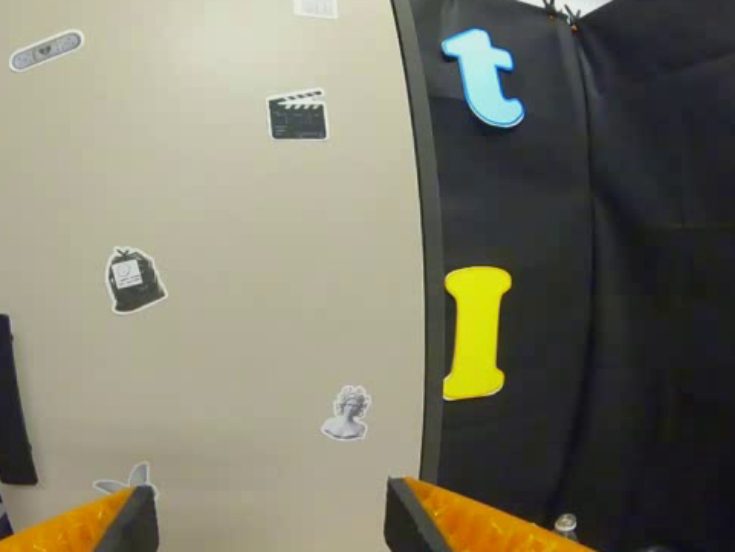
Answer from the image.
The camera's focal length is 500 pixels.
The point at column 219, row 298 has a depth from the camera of thirty-one centimetres.
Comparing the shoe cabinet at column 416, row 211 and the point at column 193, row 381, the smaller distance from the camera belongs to the point at column 193, row 381.
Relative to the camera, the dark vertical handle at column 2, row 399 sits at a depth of twenty-five centimetres.
